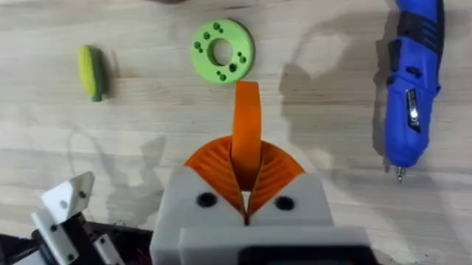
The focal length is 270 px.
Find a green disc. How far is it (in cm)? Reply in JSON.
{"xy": [225, 29], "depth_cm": 36.2}
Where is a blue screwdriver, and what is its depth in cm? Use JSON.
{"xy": [417, 47], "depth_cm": 29.3}
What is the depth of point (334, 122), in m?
0.372
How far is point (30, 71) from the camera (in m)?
0.499
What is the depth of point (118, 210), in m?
0.525
